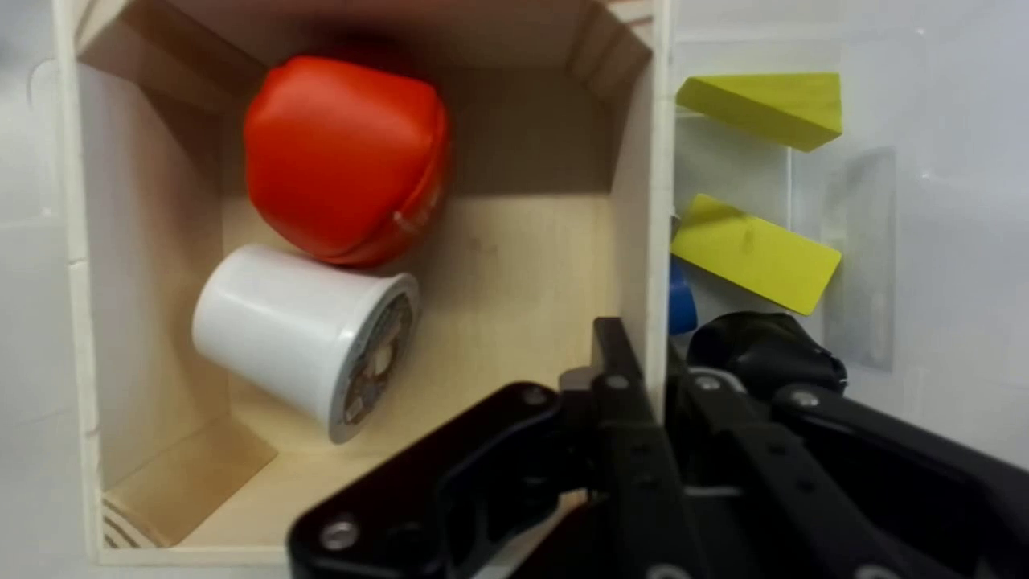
**How much is the width of the red soft ball at pixel x=346, y=161, in cm? Format: JSON**
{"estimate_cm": 4.6}

**How far do you reckon the wooden box at pixel x=515, y=264 is from the red soft ball at pixel x=346, y=161, in cm? Format: JSON**
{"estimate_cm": 6.3}

**Estimate the camera's range to the white pod cup at pixel x=302, y=338. Answer in cm. Format: JSON**
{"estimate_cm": 14.1}

